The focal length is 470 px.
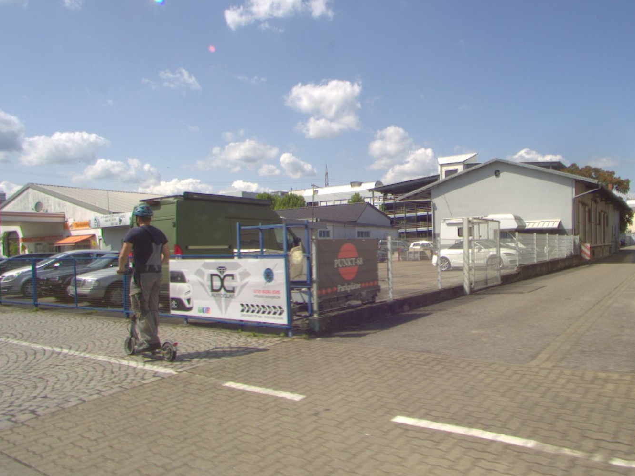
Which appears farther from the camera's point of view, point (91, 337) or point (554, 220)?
point (554, 220)

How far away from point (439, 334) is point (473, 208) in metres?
29.3

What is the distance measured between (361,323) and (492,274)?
287 inches

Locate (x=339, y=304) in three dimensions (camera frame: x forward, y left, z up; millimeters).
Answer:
(8373, -401, -1142)

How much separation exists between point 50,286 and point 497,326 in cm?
1070

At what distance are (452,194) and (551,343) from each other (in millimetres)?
30561

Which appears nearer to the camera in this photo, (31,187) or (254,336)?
(254,336)

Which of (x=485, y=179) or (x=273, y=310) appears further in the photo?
(x=485, y=179)

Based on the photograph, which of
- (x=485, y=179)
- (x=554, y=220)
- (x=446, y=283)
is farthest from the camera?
(x=485, y=179)

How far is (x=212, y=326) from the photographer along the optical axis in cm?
881

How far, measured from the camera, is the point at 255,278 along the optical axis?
7.95 meters

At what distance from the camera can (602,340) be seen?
634 cm

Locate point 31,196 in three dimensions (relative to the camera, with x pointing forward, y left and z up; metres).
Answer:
(51.89, 28.76, 3.92)

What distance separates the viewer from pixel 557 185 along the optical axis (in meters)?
30.8

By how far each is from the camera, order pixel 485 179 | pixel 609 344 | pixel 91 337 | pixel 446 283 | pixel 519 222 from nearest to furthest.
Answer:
pixel 609 344 < pixel 91 337 < pixel 446 283 < pixel 519 222 < pixel 485 179

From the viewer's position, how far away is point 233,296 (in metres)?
8.30

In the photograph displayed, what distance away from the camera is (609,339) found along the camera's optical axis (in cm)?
635

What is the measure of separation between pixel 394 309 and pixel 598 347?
14.3ft

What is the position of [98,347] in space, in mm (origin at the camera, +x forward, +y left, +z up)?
(7467, 3262, -1592)

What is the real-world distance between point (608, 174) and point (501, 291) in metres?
58.1

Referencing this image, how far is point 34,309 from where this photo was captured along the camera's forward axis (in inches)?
500

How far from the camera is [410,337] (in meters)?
7.20

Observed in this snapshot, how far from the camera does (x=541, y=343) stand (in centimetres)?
634
